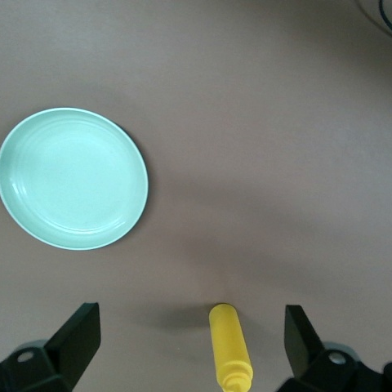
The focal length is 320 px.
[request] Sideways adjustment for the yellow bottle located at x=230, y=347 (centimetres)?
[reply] right 3.3
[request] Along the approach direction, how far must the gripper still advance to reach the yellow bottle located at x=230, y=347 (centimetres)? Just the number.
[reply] 24.9
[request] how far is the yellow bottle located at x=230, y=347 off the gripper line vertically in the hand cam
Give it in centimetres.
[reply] down 17.6
